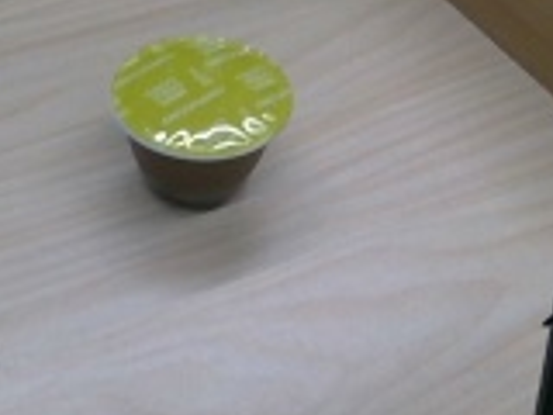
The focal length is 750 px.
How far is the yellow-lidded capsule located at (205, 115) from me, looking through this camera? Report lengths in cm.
21.6 centimetres

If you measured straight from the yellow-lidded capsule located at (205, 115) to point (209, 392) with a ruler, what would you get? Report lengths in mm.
77 millimetres

